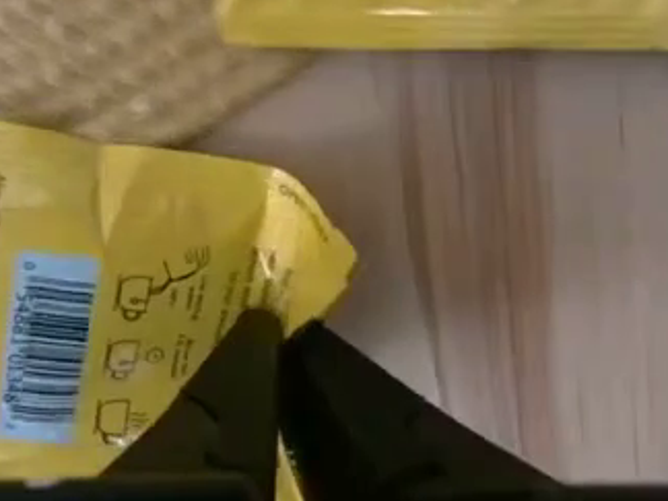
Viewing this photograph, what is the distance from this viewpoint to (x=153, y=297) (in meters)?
0.10

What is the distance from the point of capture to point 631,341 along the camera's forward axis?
0.414 feet

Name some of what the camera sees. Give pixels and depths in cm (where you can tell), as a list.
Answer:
- bare wooden bench (590,264)
- yellow tea sachet (114,293): 9.4 cm

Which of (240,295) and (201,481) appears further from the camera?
(240,295)

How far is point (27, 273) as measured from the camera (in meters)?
0.09

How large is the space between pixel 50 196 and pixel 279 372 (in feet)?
0.13

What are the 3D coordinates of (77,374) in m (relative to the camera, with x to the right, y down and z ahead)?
(-0.038, 0.018, 0.095)

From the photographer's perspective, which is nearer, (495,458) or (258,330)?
(495,458)

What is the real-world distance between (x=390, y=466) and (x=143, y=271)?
4.8cm

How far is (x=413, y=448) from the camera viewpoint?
0.221ft

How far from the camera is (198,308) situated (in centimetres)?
10.0

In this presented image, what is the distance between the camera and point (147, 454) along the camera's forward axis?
0.06 metres

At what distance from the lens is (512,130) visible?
0.359ft

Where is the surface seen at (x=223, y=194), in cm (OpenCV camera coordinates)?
(-1.6, -0.8, 9.7)

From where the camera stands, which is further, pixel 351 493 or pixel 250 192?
pixel 250 192

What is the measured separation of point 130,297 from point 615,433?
93 millimetres

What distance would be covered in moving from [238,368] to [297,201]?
0.03 m

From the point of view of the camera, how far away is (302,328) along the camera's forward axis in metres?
0.10
